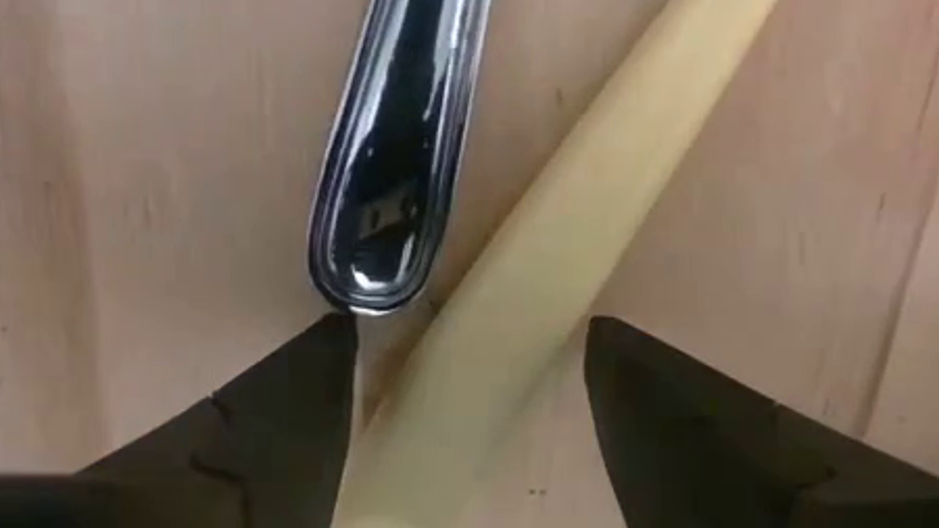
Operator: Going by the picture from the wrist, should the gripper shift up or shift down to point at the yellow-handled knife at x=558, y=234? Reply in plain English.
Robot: To be aimed dead at the yellow-handled knife at x=558, y=234, I should move in my camera view up.
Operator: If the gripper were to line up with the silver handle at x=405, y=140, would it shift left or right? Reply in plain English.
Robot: Relative to my fingers, the silver handle at x=405, y=140 is on my left.
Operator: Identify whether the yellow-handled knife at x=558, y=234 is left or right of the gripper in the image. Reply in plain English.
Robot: To grasp the yellow-handled knife at x=558, y=234, the jaws have to slide right.
